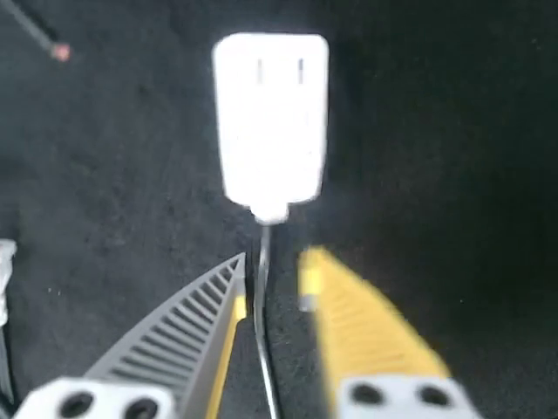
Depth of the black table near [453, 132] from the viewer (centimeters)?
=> 14.1 centimeters
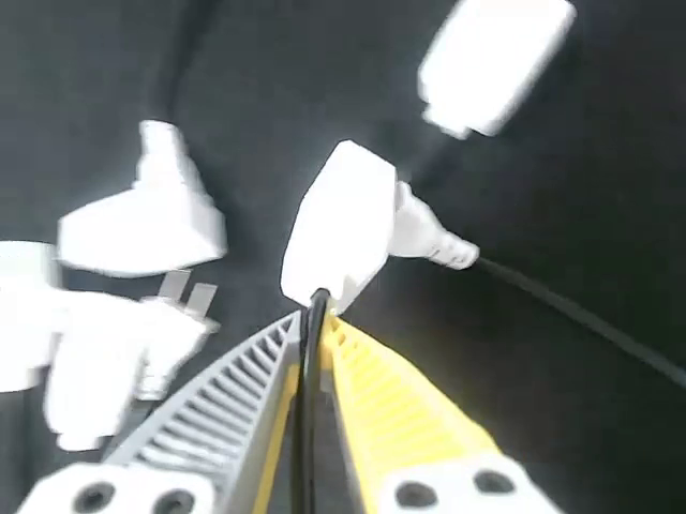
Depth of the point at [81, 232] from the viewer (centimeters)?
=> 18.9 centimeters
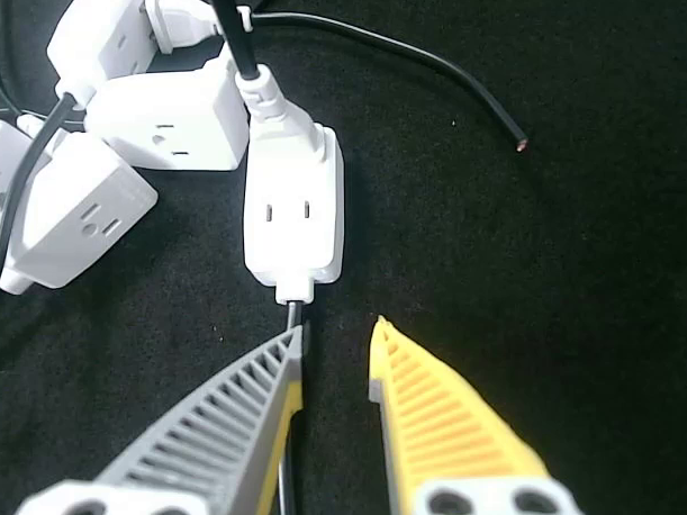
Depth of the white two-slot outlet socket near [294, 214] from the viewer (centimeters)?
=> 15.8 centimeters
